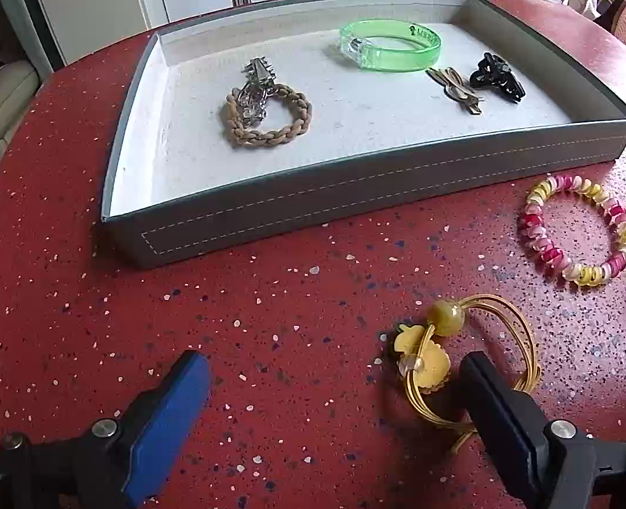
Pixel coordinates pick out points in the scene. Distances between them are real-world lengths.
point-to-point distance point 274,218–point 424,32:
0.208 meters.
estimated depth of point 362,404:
0.113 meters.
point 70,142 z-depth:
0.223 meters.
